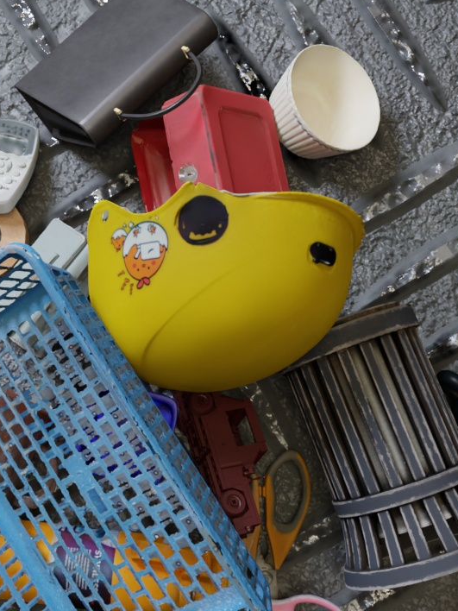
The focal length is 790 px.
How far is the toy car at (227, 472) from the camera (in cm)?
76.8
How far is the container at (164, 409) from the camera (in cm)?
76.8
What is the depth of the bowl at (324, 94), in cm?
82.3
